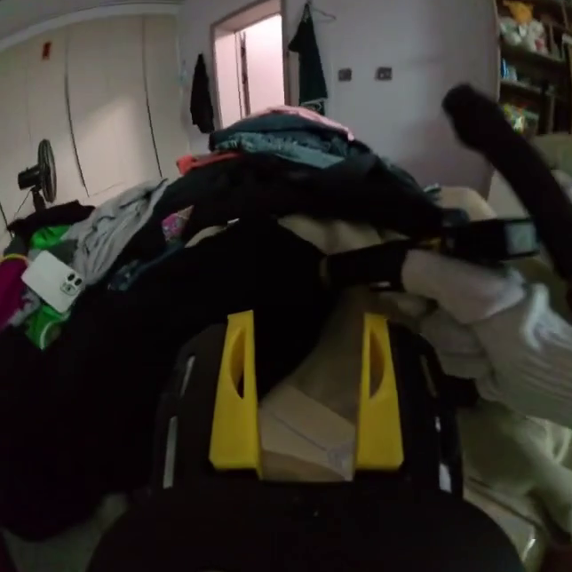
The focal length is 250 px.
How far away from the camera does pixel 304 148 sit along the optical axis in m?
0.478

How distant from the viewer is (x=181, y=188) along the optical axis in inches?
19.50

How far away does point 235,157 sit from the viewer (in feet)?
1.652

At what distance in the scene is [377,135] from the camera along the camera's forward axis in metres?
1.670

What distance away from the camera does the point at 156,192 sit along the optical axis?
0.482 metres

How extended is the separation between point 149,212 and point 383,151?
72.74 inches

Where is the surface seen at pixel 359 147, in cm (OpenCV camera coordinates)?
(16.8, -34.0, 53.9)

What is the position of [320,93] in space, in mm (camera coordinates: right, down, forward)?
(226, -1587, 1698)

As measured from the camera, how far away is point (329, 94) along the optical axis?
5.581 feet

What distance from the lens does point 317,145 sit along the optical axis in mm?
512

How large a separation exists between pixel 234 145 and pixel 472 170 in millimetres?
1704

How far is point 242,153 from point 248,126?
7.5 centimetres

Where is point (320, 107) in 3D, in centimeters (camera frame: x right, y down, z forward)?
(23.6, -149.7, 177.0)

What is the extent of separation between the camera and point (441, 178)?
1.512m

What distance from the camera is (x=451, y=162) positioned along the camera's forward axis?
141.3 cm
